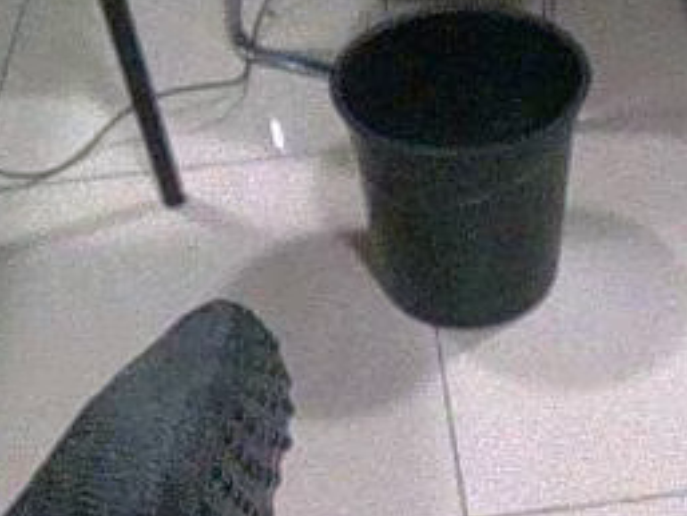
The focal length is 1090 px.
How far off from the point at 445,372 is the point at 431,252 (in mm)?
131

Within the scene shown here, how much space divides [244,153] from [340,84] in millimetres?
346

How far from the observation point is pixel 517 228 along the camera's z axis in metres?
1.042

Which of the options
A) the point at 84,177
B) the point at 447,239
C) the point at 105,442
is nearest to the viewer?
the point at 105,442

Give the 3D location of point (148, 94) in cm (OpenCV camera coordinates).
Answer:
(-21.4, -18.2, 124.4)

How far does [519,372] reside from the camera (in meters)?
1.097

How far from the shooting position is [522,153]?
963 millimetres

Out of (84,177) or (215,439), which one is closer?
(215,439)

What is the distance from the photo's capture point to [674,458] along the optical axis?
1.005 m

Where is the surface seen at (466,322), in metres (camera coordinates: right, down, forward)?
(0.132, 0.067, 1.142)

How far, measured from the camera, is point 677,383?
3.487 feet

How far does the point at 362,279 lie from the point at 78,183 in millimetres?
401

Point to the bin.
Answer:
[463,151]

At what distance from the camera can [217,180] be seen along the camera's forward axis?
136.0cm

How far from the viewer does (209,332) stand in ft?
0.299

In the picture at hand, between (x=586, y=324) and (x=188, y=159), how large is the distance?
55.5 cm

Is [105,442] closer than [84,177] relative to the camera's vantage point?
Yes

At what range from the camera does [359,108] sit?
111.9 cm
